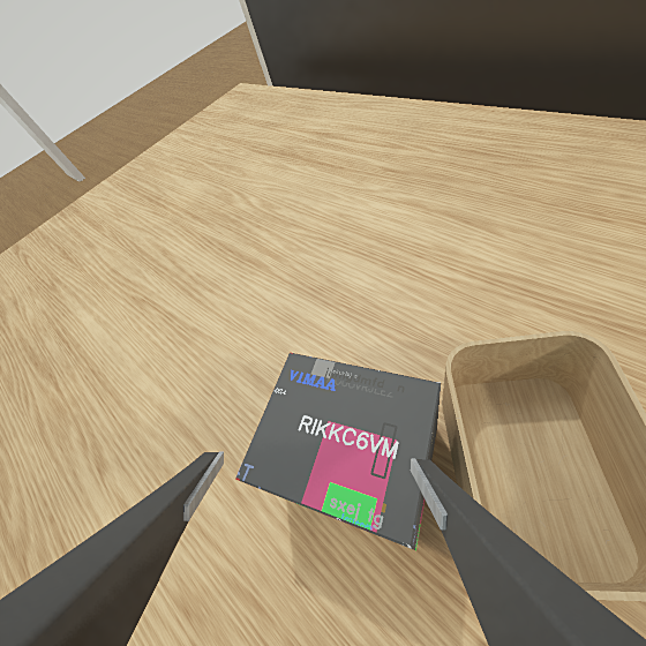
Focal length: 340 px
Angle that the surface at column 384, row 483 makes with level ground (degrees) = 0
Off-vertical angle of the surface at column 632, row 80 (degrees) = 0
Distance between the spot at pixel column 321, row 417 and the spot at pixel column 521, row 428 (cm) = 13.0
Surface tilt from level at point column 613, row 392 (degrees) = 90
